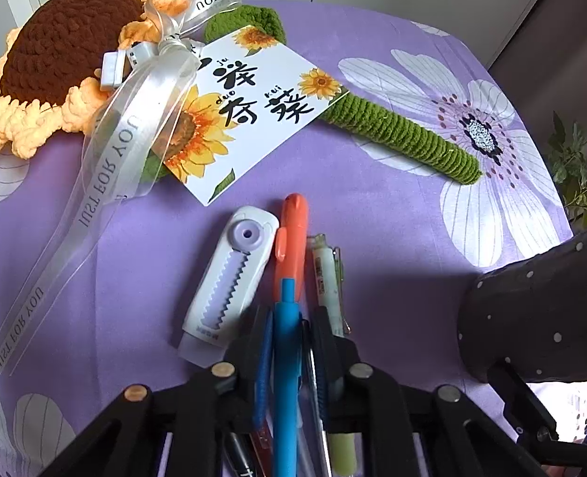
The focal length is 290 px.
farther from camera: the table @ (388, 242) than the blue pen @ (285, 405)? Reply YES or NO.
YES.

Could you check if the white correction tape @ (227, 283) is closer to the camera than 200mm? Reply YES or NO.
YES.

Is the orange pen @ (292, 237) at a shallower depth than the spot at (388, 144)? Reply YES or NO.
YES.

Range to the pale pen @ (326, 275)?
135mm.

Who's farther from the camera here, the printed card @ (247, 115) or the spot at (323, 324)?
The printed card @ (247, 115).

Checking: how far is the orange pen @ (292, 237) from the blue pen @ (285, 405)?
75mm.

